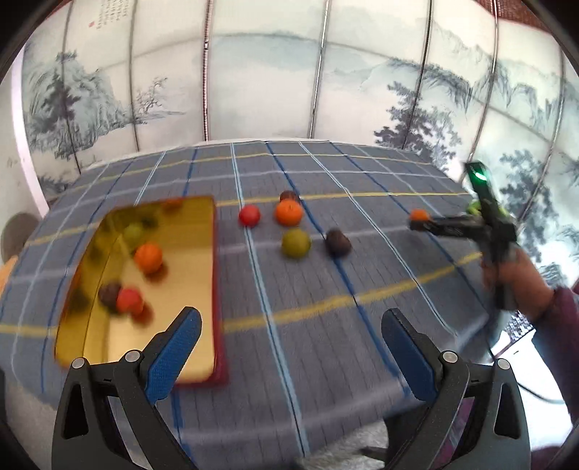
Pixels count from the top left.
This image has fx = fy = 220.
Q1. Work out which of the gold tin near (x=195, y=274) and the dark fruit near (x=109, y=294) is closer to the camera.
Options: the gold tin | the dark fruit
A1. the dark fruit

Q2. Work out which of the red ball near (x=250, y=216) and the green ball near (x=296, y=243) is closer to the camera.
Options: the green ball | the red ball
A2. the green ball

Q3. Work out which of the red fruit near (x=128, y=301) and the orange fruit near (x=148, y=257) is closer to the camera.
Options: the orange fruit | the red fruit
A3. the red fruit

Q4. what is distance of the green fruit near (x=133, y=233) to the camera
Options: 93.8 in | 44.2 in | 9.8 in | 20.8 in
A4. 9.8 in

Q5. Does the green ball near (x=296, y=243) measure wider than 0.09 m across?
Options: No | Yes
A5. No

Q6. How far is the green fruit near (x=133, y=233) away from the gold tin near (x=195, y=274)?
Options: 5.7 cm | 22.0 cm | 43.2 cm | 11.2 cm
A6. 11.2 cm

